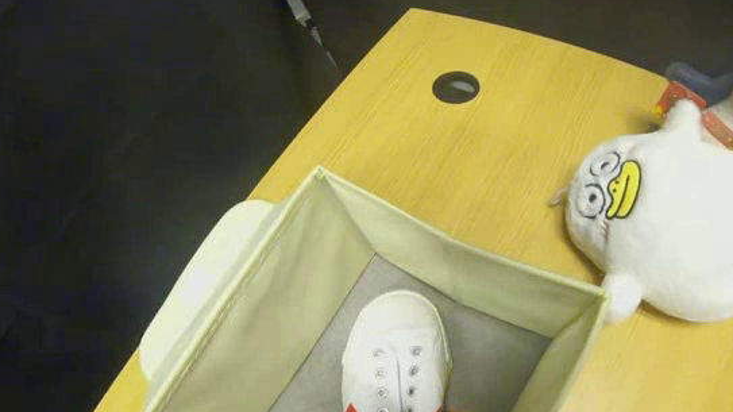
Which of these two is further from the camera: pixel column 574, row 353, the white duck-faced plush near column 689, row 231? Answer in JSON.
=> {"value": "white duck-faced plush near column 689, row 231"}
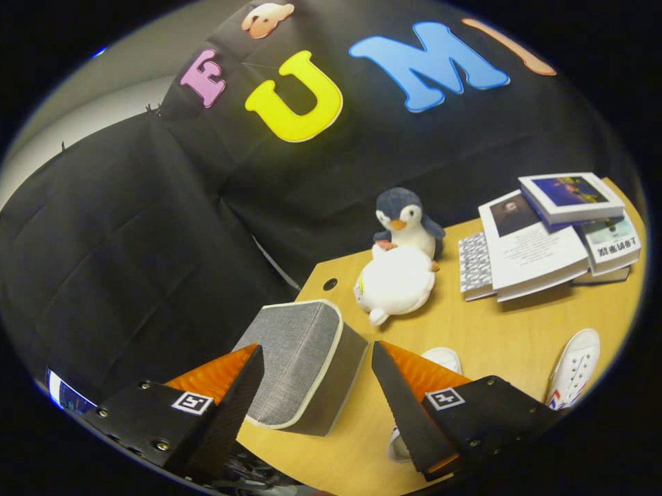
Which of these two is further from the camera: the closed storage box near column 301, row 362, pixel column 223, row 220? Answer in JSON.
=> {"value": "pixel column 223, row 220"}
